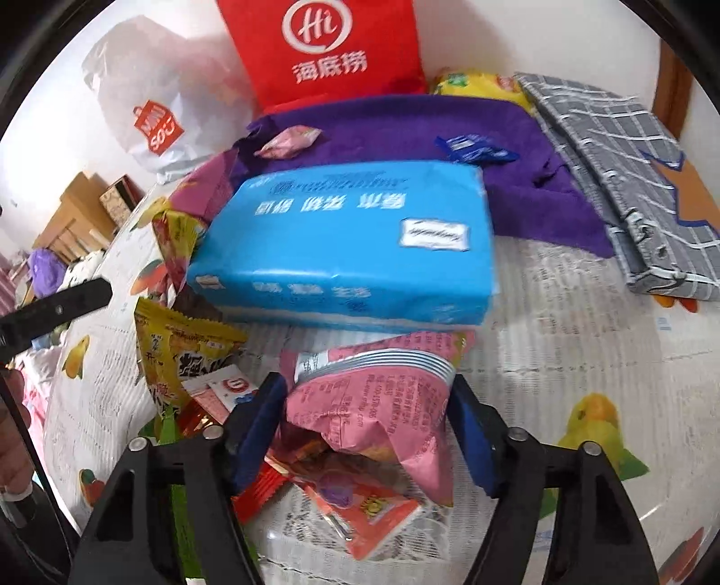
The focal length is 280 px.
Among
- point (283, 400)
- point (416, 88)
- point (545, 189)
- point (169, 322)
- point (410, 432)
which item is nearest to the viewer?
point (410, 432)

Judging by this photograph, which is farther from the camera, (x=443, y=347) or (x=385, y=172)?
(x=385, y=172)

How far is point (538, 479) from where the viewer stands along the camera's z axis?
5.0cm

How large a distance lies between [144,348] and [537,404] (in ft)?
0.674

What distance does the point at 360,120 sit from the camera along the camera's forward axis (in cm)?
28.8

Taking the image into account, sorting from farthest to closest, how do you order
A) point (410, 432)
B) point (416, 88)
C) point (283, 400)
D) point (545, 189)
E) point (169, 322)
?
1. point (416, 88)
2. point (545, 189)
3. point (169, 322)
4. point (283, 400)
5. point (410, 432)

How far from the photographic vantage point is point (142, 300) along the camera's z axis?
108 millimetres

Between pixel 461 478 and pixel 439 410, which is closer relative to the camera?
pixel 439 410

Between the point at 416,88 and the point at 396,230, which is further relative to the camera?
the point at 416,88

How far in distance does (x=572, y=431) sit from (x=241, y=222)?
0.678ft

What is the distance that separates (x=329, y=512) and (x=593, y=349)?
0.544 feet

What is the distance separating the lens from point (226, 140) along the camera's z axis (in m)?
0.323

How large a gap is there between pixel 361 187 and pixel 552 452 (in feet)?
0.444

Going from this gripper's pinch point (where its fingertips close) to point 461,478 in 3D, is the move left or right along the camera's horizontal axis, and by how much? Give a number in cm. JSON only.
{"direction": "right", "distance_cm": 4.4}

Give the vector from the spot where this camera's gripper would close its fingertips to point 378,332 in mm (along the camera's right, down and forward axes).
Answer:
(6, -23, 19)

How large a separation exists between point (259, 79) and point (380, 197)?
32.6 centimetres

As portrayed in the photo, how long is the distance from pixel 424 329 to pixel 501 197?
0.099 m

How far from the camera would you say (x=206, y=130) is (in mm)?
293

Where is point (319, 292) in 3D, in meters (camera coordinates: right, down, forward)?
(-0.020, -0.006, 0.117)

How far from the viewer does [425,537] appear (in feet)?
0.298

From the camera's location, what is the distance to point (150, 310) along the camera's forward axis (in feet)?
0.364

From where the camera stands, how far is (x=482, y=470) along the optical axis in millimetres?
65

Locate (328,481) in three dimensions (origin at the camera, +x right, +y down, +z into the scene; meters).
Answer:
(-0.016, 0.074, 0.101)

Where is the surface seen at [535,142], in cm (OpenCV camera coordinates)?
(15.1, -14.5, 18.0)

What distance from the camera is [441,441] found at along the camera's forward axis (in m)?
0.078

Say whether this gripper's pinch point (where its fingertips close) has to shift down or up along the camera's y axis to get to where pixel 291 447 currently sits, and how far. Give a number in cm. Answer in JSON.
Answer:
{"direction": "down", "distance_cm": 1.8}

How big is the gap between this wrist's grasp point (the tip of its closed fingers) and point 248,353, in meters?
0.081
